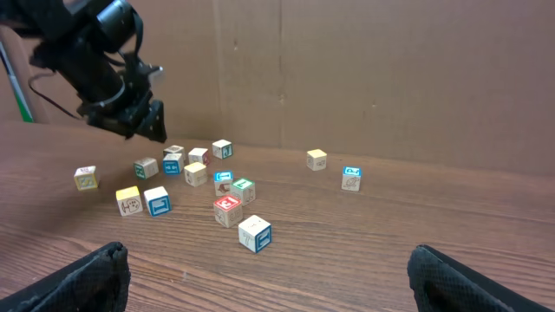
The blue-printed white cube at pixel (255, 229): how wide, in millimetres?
43 mm
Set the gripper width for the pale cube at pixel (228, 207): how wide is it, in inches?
1.5 in
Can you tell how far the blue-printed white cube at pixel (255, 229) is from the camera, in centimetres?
35.0 cm
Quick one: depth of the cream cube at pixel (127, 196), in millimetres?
419 mm
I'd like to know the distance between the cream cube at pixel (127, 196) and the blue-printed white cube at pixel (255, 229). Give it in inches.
8.3 in
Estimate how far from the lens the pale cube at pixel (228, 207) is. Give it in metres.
0.393 m
